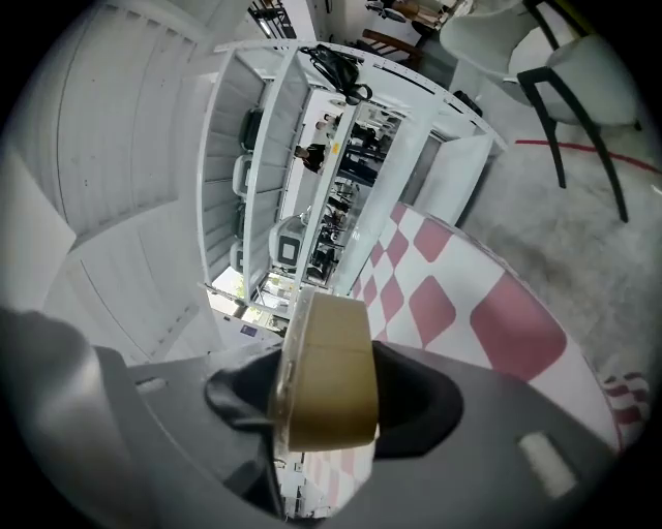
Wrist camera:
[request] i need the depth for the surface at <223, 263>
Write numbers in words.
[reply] one hundred fifty-eight centimetres
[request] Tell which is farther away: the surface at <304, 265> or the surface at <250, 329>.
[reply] the surface at <250, 329>
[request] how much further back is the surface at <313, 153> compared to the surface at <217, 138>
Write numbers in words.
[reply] one hundred eighty-one centimetres
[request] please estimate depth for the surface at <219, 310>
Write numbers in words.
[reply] four hundred sixty-nine centimetres
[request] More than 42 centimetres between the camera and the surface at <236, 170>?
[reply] yes
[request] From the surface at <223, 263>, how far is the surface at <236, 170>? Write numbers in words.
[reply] one hundred six centimetres
